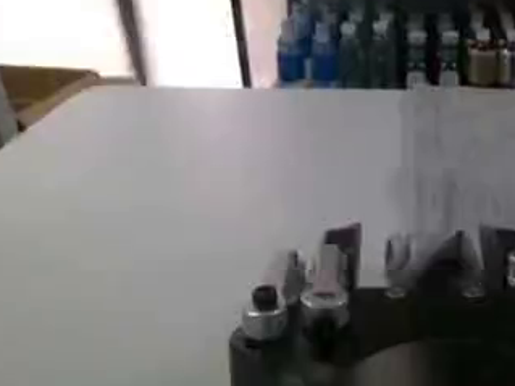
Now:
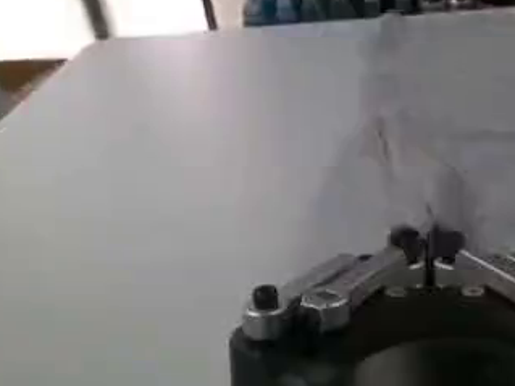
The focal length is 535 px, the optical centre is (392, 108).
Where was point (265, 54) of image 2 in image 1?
[291, 130]
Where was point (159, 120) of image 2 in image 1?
[135, 226]
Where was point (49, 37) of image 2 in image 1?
[81, 48]
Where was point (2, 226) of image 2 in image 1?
out of view
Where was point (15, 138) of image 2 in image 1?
out of view
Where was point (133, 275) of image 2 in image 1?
out of view
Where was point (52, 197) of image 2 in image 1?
out of view
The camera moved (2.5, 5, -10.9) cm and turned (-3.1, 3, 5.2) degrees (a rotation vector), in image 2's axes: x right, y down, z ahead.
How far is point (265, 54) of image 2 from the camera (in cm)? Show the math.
In image 1: (291, 130)
Lens distortion: small
Without the rotation = (291, 130) rotated by (3.1, -3, -5.2) degrees = (263, 112)
Disparity in y = 112 - 54 = 58 px
Pixels from centre = 112 - 108 = 4 px
Depth = (focal length × move down - pixels from centre × move ahead) / disparity = (535 × 5 - 4 × (-10.9)) / 58 = (2675 - (-43.6)) / 58 = 2718.6 / 58 = 46.9 cm
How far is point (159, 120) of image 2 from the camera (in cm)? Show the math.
In image 1: (135, 226)
Lens distortion: small
Without the rotation = (135, 226) rotated by (3.1, -3, -5.2) degrees = (114, 223)
Disparity in y = 223 - 120 = 103 px
Pixels from centre = 223 - 108 = 115 px
Depth = (focal length × move down - pixels from centre × move ahead) / disparity = (535 × 5 - 115 × (-10.9)) / 103 = (2675 - (-1253.5)) / 103 = 3928.5 / 103 = 38.1 cm
